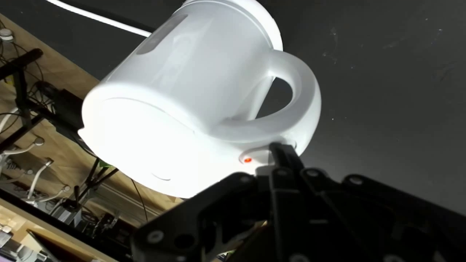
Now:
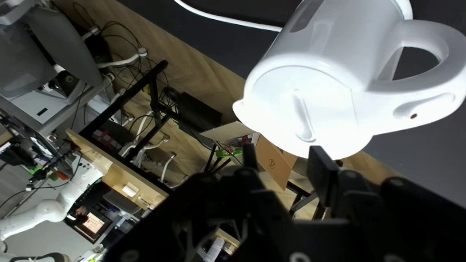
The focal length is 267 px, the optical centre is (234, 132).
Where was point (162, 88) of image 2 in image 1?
[34, 82]
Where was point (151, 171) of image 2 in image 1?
[18, 180]
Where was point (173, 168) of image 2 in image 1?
[49, 177]
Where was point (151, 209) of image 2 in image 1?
[7, 231]
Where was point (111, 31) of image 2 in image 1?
out of view
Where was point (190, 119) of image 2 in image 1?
[71, 122]
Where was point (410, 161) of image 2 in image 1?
hidden
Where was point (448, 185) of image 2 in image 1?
hidden
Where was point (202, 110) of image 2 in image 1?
hidden
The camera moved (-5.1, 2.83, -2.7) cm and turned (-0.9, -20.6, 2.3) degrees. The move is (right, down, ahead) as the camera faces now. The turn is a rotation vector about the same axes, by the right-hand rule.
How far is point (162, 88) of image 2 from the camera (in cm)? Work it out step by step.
In image 1: (34, 82)
Lens distortion: small
Corrected for the turn = (34, 82) rotated by (0.9, 20.6, -2.3) degrees = (154, 91)
Parallax in x = 154 - 162 = -8 px, too small to triangulate
Depth by eye: about 218.5 cm
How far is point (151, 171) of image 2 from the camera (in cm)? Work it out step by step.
In image 1: (18, 180)
Lens distortion: small
Corrected for the turn = (18, 180) rotated by (0.9, 20.6, -2.3) degrees = (147, 173)
Parallax in x = 147 - 151 = -4 px, too small to triangulate
Depth by eye: about 400.0 cm
